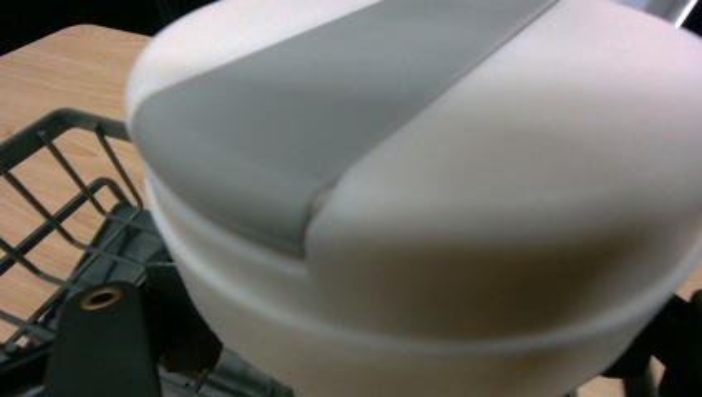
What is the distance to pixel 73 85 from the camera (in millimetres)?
367

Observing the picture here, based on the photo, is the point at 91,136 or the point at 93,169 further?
the point at 91,136

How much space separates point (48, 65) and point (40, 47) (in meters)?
0.054

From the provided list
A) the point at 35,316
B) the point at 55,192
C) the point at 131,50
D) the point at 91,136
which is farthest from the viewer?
the point at 131,50

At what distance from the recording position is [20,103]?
1.124 ft

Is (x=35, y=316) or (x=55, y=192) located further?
(x=55, y=192)

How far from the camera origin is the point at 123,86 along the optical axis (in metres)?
0.366

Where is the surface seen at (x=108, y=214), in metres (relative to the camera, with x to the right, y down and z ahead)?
(-0.129, 0.009, 0.191)

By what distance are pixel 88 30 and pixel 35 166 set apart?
271mm

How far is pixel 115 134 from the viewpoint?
0.160 meters

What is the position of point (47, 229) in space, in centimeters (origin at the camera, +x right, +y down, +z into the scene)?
(-14.4, 1.5, 16.9)

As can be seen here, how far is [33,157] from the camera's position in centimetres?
29.0

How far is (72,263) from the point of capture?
0.221 m

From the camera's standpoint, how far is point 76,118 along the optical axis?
0.528 feet

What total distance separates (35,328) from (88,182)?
6.15 inches

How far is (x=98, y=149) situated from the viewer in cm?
29.6

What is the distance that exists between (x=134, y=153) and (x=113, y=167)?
20 mm

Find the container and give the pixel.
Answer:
(462,191)
